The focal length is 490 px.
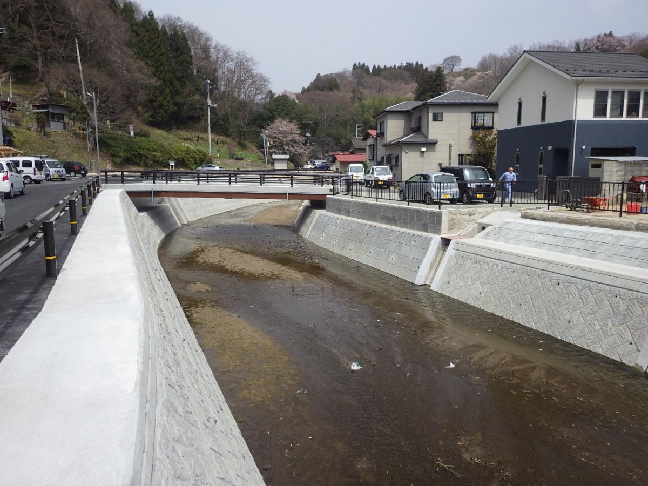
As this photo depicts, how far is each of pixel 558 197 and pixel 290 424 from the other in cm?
1542

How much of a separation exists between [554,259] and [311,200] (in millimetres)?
22925

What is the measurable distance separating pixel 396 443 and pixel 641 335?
20.1 feet

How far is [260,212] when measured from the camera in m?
47.2

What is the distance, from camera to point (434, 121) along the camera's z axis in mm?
43406

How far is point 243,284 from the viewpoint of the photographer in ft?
63.8

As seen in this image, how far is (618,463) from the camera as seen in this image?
7652 millimetres

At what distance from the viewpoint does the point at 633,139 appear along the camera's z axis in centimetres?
2445

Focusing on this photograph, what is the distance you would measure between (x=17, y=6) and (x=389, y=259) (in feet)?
183

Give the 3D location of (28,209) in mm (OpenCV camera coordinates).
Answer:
(-12098, -1381, 20141)

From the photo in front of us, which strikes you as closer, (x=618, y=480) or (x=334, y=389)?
(x=618, y=480)

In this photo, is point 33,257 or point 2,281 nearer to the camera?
point 2,281

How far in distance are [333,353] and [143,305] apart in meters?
6.67

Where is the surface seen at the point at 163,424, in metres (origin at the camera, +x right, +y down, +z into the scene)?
(-1.28, 1.45, 3.95)

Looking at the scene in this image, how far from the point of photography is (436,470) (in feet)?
24.7

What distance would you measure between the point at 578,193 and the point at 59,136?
176 ft

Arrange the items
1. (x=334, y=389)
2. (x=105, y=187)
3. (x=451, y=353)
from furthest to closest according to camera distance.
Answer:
(x=105, y=187)
(x=451, y=353)
(x=334, y=389)

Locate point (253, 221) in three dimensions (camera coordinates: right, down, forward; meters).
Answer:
(-5.84, -1.77, 40.78)

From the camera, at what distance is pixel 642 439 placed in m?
8.27

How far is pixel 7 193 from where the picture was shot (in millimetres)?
24203

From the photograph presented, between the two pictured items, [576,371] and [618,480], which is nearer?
[618,480]

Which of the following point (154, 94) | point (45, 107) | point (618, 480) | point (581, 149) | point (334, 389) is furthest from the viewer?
point (154, 94)

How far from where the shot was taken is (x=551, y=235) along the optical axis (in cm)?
1590
